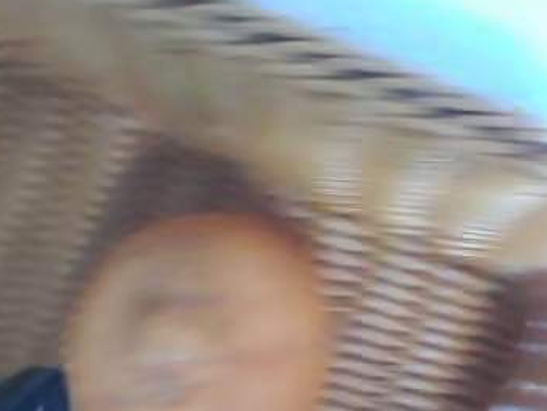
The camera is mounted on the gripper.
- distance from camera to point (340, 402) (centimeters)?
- approximately 23.9 cm
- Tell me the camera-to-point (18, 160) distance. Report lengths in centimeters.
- approximately 25.1 cm
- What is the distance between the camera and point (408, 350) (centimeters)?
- approximately 23.6 cm
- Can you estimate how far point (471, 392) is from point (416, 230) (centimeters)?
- approximately 5.1 cm
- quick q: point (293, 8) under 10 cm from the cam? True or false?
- false
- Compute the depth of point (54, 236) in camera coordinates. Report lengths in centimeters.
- approximately 25.0 cm
